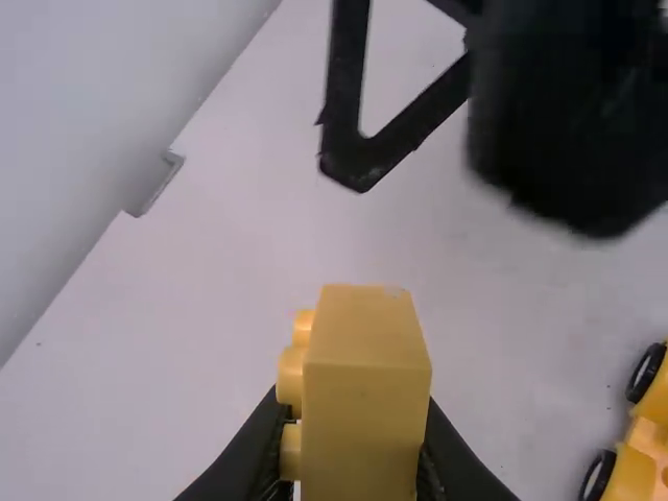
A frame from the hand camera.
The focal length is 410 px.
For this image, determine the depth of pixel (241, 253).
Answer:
It's roughly 286mm from the lens.
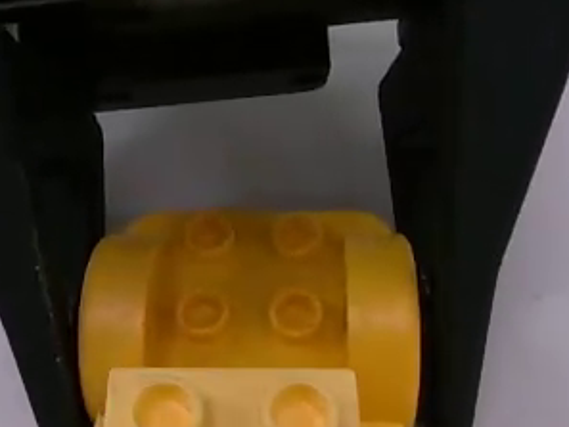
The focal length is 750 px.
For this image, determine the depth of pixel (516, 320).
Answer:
It's roughly 154mm from the lens.
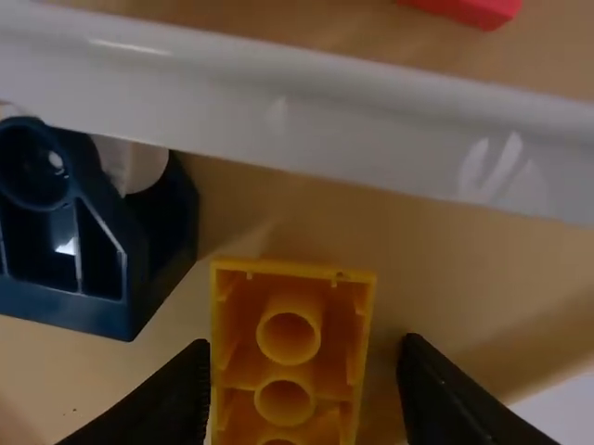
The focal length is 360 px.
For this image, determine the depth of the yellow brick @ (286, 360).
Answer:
It's roughly 75mm from the lens.
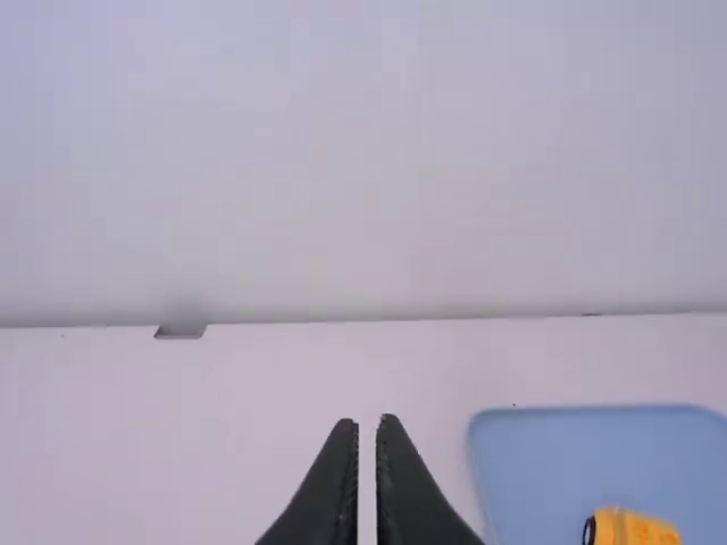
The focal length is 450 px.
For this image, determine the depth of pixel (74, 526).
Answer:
It's roughly 370mm from the lens.
